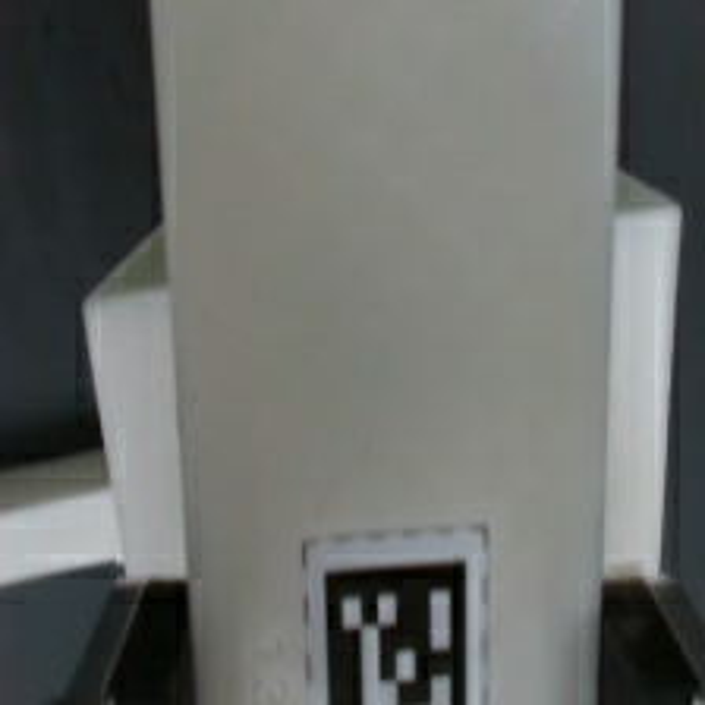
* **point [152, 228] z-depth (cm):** 23.6
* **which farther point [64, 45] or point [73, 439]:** point [73, 439]
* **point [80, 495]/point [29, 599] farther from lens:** point [29, 599]
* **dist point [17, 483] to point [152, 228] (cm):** 8.9
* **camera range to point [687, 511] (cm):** 25.5
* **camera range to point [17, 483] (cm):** 22.7
